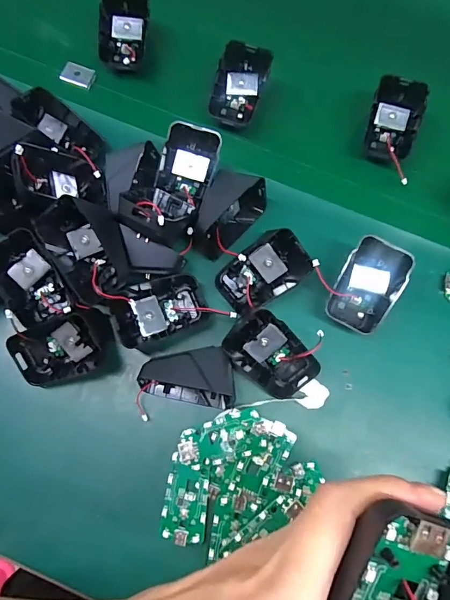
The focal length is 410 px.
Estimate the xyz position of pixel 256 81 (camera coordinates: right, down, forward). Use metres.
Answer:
(0.029, -0.198, 0.373)

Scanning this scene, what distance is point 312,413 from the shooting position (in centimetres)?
31.2

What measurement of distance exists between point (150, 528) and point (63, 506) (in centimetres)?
6.9

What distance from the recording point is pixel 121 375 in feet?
1.05

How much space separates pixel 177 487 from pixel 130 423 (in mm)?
58

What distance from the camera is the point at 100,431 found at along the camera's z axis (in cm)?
31.6

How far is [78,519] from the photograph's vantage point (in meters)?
0.30

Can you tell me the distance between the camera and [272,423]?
0.30m

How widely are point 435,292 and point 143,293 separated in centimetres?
23.7

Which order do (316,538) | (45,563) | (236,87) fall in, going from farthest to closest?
(236,87), (45,563), (316,538)

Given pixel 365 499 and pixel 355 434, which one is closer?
pixel 365 499

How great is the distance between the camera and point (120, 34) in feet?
1.27

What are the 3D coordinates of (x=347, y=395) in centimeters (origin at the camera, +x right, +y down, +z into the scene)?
(9.4, 7.4, 31.8)

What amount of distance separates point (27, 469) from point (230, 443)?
0.16 metres

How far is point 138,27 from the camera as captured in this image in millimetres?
388

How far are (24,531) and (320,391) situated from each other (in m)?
0.24

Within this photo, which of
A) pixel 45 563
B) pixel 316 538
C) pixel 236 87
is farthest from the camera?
pixel 236 87

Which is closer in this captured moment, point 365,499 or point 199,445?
point 365,499

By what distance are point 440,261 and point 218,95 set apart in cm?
24.4

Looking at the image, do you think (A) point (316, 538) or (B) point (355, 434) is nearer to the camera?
(A) point (316, 538)

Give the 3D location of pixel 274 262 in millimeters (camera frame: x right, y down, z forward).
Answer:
(38, -29, 319)

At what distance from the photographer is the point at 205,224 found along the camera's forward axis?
305 millimetres

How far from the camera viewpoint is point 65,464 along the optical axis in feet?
1.02
